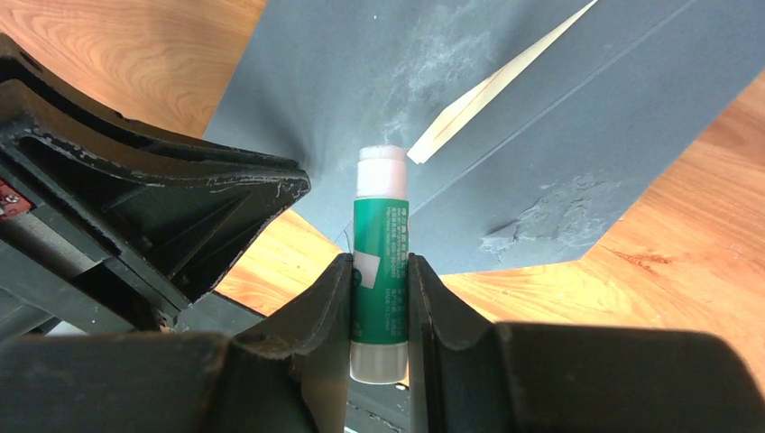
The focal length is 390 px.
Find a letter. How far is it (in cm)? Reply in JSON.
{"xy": [492, 91], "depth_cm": 15.0}
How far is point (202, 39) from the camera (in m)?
0.18
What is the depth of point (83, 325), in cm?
12.4
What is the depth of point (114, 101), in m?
0.22
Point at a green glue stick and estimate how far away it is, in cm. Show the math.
Position in the image: (381, 243)
Endpoints: (378, 383), (382, 145)
Span in pixels = sqrt((382 - 378)^2 + (383 - 145)^2) = 238 px
Physical span ≈ 7.7 cm
Depth = focal length * physical span / span in pixels = 390 * 7.7 / 238 = 12.6 cm
